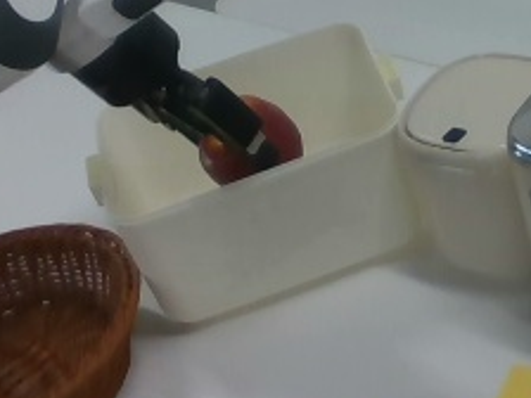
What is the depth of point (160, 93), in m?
1.077
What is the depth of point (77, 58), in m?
1.019
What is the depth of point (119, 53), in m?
1.034
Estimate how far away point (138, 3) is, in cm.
100.7
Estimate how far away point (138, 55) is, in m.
1.044
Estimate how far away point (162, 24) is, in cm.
107.0
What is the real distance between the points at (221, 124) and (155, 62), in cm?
6.6
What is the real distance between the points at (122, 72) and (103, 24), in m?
0.047
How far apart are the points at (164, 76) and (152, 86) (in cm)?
1.1
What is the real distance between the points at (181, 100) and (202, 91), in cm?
2.5
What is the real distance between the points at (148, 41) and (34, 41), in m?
0.144
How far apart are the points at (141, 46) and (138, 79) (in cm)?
2.5
